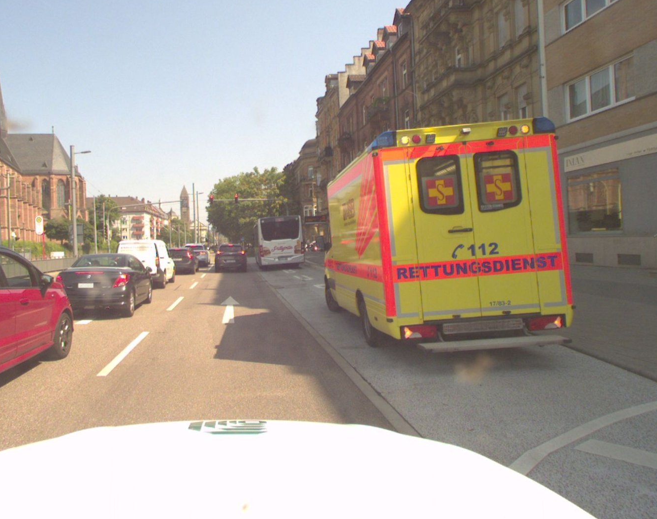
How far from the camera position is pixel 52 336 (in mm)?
5682

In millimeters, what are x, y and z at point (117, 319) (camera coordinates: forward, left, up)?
(9356, 4406, -1258)

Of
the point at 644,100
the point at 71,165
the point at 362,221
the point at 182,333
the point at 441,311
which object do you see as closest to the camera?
the point at 441,311

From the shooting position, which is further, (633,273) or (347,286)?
(633,273)

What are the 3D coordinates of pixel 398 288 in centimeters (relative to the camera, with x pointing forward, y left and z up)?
(599, -74, -33)

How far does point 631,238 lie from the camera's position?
1840cm

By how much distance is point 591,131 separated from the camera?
64.9 ft

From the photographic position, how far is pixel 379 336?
5966 mm

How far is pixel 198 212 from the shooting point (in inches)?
2865

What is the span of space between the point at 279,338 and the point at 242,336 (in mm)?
609

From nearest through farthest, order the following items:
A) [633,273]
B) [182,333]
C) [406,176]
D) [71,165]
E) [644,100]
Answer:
[182,333]
[406,176]
[633,273]
[644,100]
[71,165]

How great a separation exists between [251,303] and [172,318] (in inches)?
124

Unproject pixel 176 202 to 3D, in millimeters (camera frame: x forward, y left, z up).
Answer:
(41856, 14079, 5147)

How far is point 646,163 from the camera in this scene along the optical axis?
17.7m

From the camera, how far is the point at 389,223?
5.87m

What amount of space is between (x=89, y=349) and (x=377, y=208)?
4533 mm

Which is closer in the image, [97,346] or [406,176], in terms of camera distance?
[97,346]

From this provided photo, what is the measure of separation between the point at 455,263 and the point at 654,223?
14.3 metres

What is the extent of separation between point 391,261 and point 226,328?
12.9ft

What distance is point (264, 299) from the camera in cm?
1364

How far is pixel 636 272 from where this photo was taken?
16723 millimetres

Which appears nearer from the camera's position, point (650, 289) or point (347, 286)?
point (347, 286)

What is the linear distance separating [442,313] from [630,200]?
15.1m
